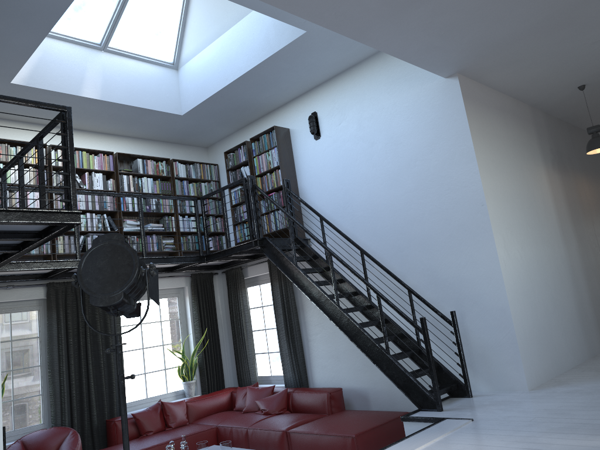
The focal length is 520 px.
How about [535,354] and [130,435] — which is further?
[130,435]

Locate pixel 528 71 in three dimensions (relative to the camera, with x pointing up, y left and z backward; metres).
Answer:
(1.50, -2.58, -5.86)

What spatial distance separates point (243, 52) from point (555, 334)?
4888 mm

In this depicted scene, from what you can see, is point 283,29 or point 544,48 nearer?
point 544,48

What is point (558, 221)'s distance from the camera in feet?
21.9

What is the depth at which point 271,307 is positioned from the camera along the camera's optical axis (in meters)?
7.78

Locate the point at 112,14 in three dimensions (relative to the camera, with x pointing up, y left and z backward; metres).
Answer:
(2.36, 2.34, -6.46)

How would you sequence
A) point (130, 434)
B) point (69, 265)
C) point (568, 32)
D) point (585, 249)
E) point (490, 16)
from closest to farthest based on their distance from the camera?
1. point (490, 16)
2. point (568, 32)
3. point (69, 265)
4. point (130, 434)
5. point (585, 249)

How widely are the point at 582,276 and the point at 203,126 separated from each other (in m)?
5.71

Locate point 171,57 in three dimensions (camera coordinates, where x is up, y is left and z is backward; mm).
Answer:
(2079, 1818, -7371)

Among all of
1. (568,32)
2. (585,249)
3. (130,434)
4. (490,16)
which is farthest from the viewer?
(585,249)

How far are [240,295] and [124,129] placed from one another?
9.84 ft

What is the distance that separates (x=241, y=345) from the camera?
7840mm

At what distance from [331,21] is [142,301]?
16.7 feet

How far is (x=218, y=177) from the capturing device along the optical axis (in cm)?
856

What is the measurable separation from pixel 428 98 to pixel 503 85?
1056 mm

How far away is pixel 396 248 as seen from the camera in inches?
239

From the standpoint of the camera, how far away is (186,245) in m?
7.81

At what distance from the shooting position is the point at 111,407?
6607 mm

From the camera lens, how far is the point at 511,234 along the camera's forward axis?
557 cm

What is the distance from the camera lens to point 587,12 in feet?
15.5

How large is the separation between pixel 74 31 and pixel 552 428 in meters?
6.49

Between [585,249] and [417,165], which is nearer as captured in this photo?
[417,165]
